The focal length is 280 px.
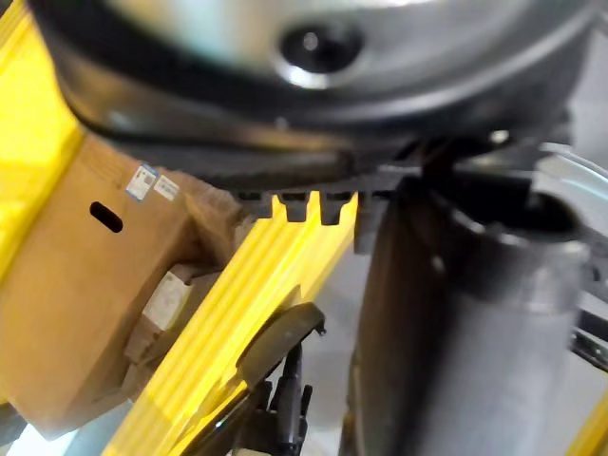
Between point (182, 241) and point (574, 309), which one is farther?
point (182, 241)

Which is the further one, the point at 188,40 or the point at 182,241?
the point at 182,241

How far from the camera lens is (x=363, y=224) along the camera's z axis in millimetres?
105

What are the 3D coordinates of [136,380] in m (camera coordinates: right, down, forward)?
(-0.371, 0.281, 0.588)

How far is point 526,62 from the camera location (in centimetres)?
4.2

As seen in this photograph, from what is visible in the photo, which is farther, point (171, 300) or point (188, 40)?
point (171, 300)

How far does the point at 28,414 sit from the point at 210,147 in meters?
0.774

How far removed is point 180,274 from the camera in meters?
0.525

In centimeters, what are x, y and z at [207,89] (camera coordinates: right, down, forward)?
(-1.7, -2.4, 4.5)

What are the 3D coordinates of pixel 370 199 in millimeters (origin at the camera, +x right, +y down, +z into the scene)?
(17, -14, 92)

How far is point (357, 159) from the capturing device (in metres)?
0.055

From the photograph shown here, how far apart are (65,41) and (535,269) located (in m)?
0.077

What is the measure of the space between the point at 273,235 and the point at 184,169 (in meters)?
0.193

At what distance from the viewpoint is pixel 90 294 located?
1.669 feet

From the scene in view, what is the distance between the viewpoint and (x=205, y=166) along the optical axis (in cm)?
6.1

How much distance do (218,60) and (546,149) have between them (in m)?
0.059

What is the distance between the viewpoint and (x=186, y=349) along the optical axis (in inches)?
10.63

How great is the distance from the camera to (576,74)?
0.153ft

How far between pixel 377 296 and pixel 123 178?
1.864 ft

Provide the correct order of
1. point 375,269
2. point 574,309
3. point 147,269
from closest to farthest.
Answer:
point 574,309
point 375,269
point 147,269

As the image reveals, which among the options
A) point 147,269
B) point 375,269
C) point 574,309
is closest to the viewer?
point 574,309

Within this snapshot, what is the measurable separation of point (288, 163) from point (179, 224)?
18.91 inches

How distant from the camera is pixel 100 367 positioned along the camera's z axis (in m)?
0.513
